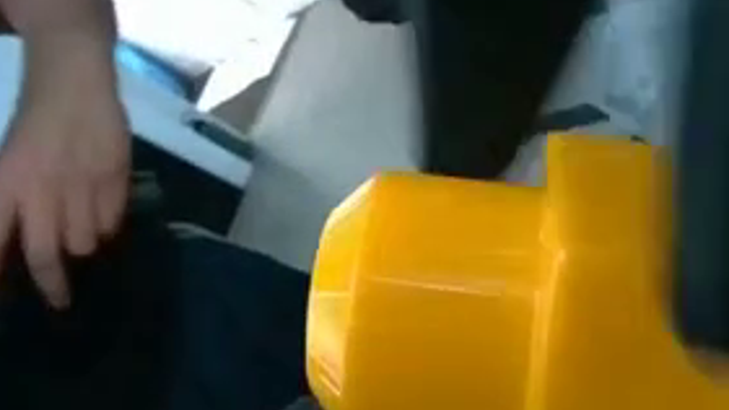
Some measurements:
Need the farther of pixel x=232, y=35 and pixel x=551, y=297 from the camera. -> Pixel x=232, y=35
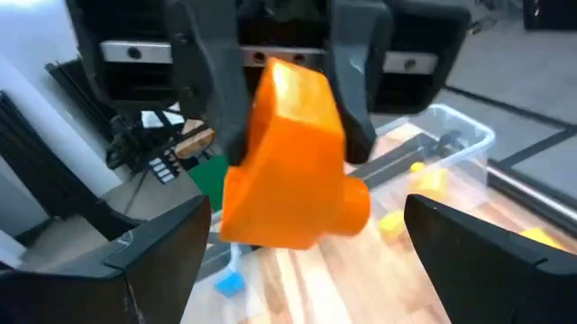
Need the farther of pixel x=435, y=34 and pixel x=302, y=89 from the camera. -> Pixel x=435, y=34
